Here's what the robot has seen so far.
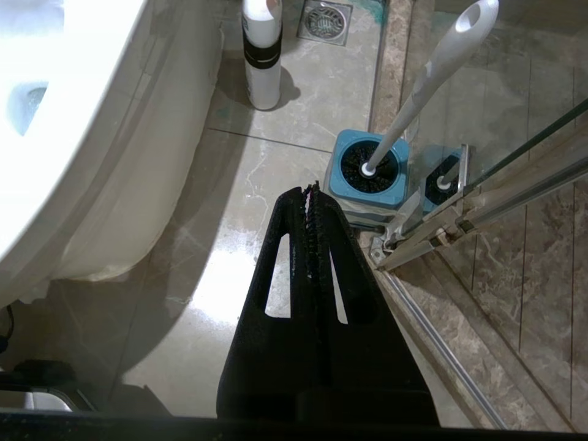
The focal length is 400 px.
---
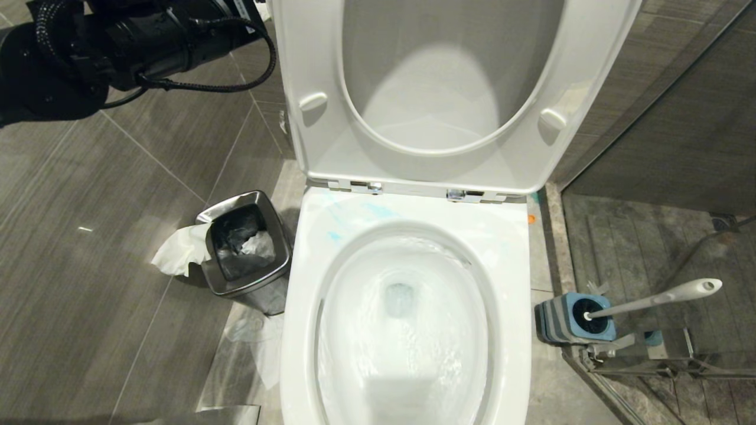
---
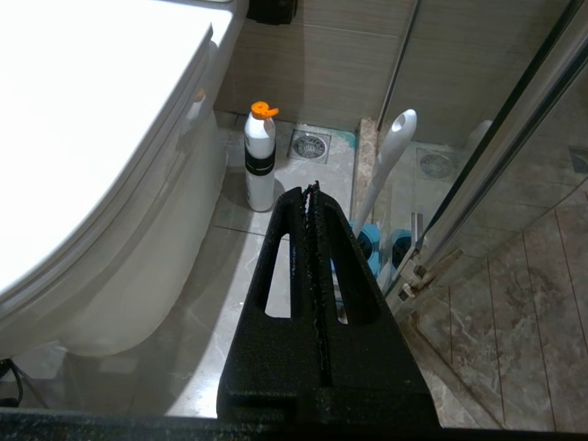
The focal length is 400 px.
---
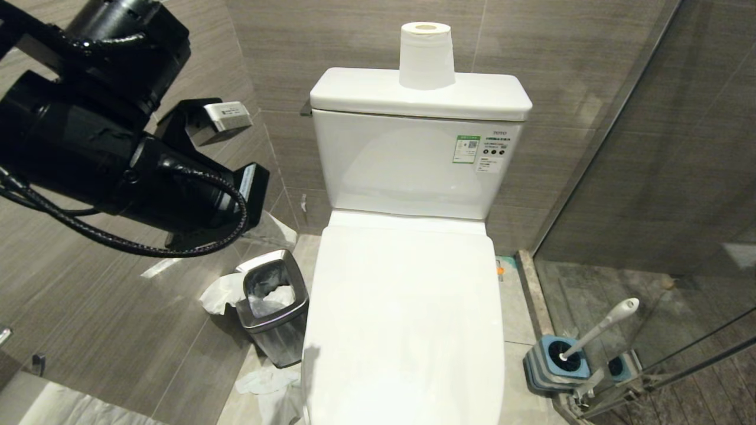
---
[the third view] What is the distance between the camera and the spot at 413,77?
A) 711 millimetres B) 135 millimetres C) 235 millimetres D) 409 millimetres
A
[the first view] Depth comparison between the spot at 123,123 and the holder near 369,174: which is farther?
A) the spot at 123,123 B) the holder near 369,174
B
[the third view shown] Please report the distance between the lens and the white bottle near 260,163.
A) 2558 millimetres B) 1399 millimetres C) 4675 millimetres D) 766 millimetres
D
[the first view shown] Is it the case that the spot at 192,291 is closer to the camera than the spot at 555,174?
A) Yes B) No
B
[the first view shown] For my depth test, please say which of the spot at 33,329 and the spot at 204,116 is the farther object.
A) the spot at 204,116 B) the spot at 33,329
A
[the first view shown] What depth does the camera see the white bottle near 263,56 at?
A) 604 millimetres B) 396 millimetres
A
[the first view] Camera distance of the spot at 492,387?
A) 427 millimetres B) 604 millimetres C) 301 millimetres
B
